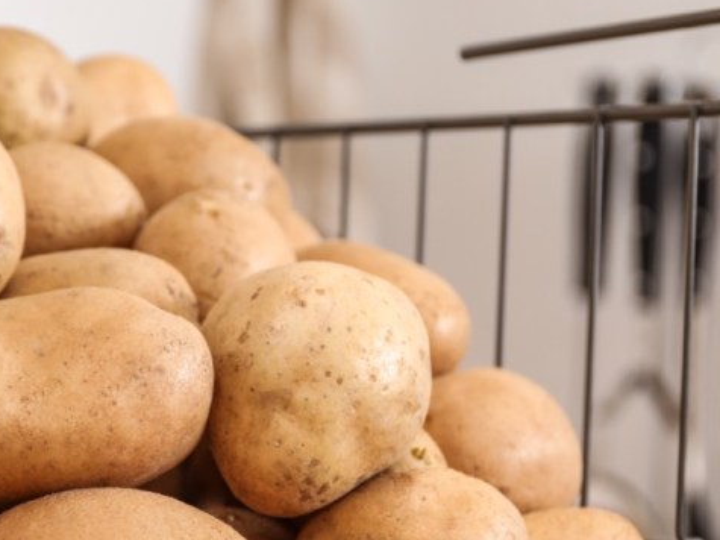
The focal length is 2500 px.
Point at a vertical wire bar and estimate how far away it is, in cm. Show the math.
Location: (593, 296)
Edges: (584, 505), (599, 111)
Size in the image = √((599 - 584)² + (505 - 111)²) = 394 px
Real size ≈ 15.1 cm
Distance = focal length × real size / size in the image = 2500 × 15.1 / 394 = 95.8 cm
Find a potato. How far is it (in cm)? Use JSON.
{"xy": [50, 392], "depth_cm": 80.1}
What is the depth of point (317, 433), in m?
0.81
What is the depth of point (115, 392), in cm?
79.9
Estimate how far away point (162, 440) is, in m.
0.81
